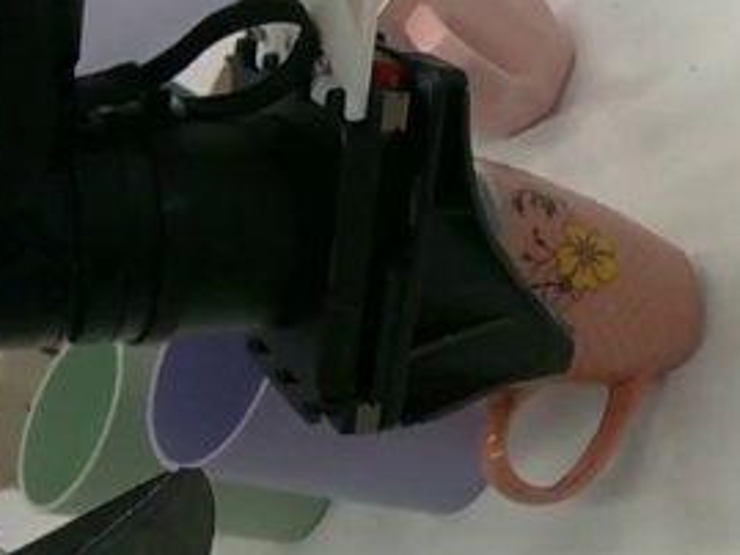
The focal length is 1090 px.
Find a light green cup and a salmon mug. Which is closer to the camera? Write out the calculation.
Light green cup: at (64, 446), depth ≈ 50.9 cm
Salmon mug: at (623, 284), depth ≈ 37.1 cm
Compare the depths: 37.1 < 50.9
Answer: salmon mug
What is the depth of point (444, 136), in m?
0.272
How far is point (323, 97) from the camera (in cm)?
25.7
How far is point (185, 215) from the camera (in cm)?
24.2
